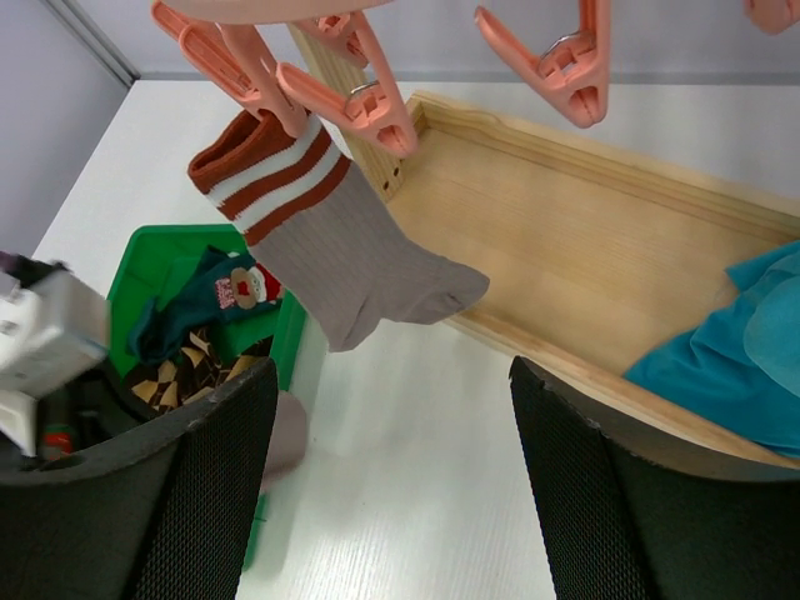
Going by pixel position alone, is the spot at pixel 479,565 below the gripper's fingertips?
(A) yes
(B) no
A
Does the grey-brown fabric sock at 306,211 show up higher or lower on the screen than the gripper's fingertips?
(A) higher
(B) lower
A
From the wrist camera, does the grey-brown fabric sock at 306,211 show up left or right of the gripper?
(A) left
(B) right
A
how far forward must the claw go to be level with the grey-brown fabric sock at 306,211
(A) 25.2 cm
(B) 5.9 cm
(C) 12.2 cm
C
